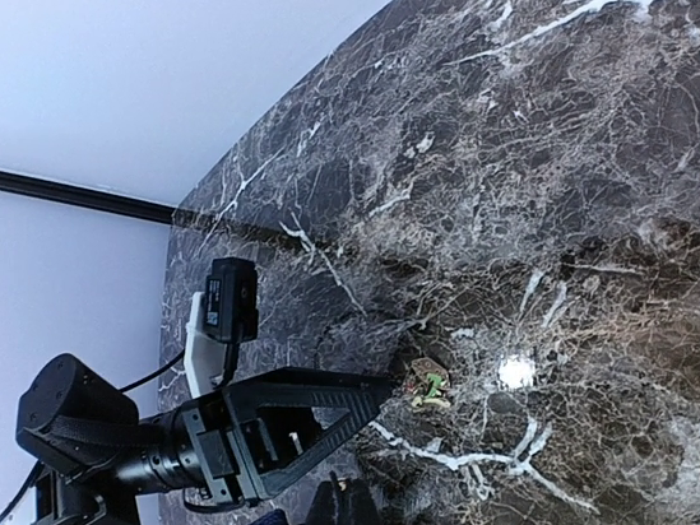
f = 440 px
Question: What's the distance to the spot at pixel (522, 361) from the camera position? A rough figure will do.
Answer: It's about 0.20 m away.

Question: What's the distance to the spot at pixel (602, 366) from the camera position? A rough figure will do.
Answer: It's about 0.17 m away.

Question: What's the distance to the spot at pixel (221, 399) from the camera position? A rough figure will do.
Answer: It's about 0.23 m away.

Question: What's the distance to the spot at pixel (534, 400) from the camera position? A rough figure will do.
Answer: It's about 0.19 m away.

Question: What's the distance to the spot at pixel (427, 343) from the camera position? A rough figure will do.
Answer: It's about 0.26 m away.

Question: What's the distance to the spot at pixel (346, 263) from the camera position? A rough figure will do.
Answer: It's about 0.34 m away.

